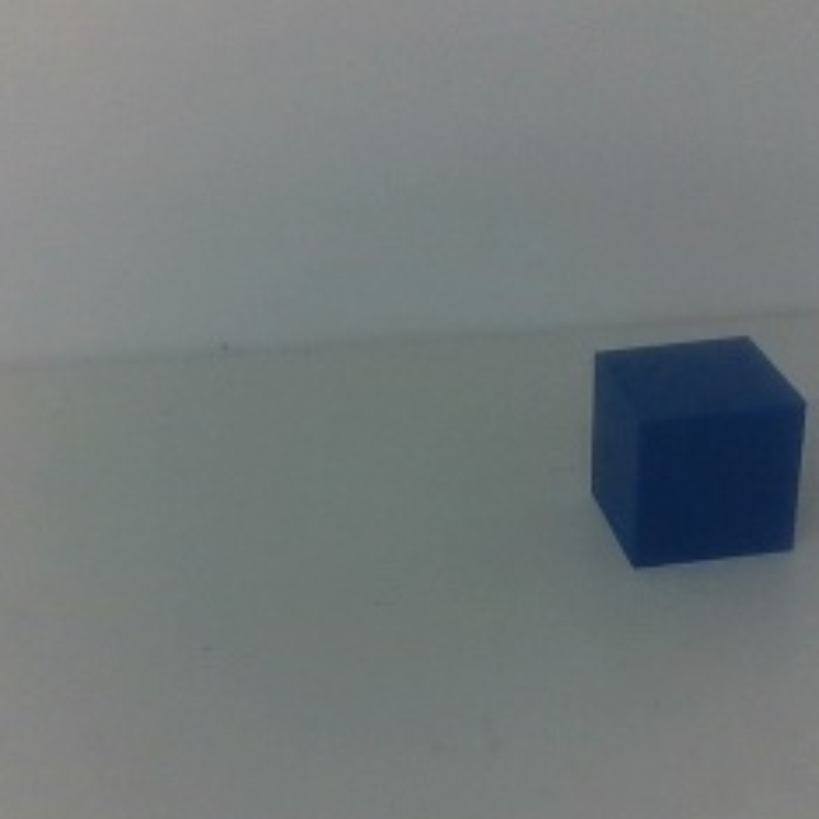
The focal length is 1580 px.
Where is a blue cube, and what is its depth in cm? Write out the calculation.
Pixel: (698, 407)
Opposite edges: (688, 346), (709, 558)
Size in the image = √((709 - 688)² + (558 - 346)²) = 213 px
True size ≈ 6.5 cm
Distance = focal length · true size / size in the image = 1580 · 6.5 / 213 = 48.2 cm
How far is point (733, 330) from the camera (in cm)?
62.5
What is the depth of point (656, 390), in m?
0.47
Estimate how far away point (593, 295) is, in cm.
62.5
